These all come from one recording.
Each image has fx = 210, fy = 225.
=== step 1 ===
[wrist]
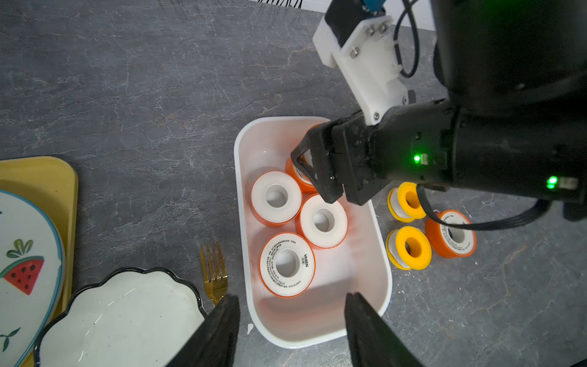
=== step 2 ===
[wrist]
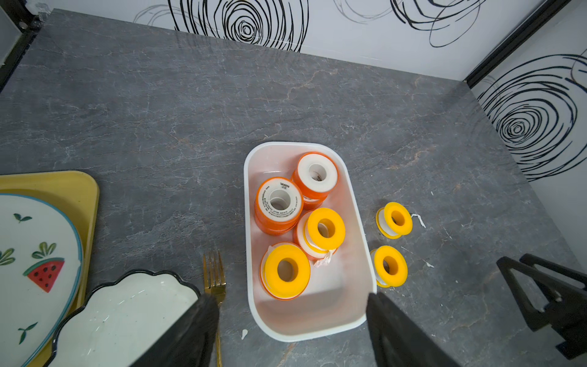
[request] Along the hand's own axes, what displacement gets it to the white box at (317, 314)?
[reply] 1.4 inches to the right / 7.6 inches down / 4.6 inches forward
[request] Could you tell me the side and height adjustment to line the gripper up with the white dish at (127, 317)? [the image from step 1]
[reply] 6.8 inches to the left / 5.0 inches down
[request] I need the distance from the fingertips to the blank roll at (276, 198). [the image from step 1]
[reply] about 7.8 inches
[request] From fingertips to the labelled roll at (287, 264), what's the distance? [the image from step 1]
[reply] about 6.6 inches
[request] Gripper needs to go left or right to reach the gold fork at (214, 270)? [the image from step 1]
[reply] left
